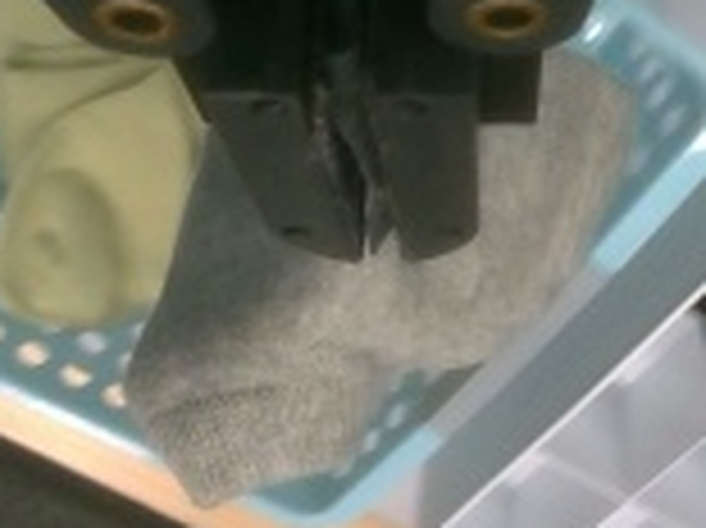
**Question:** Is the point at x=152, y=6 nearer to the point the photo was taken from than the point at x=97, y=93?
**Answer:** yes

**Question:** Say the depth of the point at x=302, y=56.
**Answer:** approx. 7.7cm

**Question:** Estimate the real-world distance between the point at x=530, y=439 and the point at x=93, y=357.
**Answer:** approx. 14.7cm

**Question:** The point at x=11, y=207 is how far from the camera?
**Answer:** approx. 32.3cm

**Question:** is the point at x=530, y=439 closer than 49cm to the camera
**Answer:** yes

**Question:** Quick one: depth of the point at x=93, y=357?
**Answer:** approx. 34.1cm

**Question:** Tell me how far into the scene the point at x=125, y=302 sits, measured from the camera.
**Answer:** approx. 35.5cm

